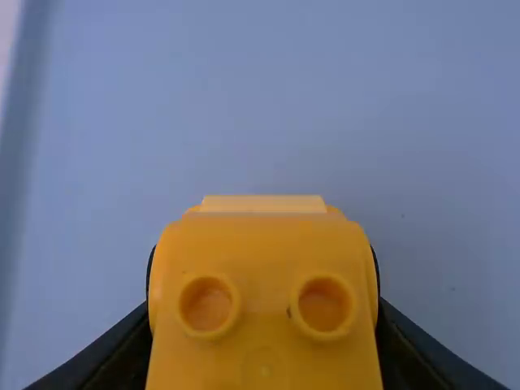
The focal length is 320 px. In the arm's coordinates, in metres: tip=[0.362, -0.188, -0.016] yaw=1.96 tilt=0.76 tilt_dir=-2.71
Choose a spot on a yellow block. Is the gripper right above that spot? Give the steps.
Yellow block: pixel (264, 260)
Spot straight below the gripper: (263, 315)
Gap right in the picture: about 0.001 m
Gap up in the picture: about 0.014 m
Picture right, in the arm's axes = (cos(yaw), sin(yaw)) = (cos(1.96), sin(1.96)) = (-0.379, 0.925)
Picture up, in the arm's axes = (-sin(yaw), cos(yaw)) = (-0.925, -0.379)
Move = gap right * picture right + gap up * picture up = 0.001 * (-0.379, 0.925) + 0.014 * (-0.925, -0.379) = (-0.013, -0.004) m
Goal = tip + move = (0.362, -0.188) + (-0.013, -0.004) = (0.349, -0.192) m
Length of the move = sqrt((-0.013)^2 + (-0.004)^2) = 0.014 m
Lined up (within 0.02 m)? 0.014 < 0.02, so yes
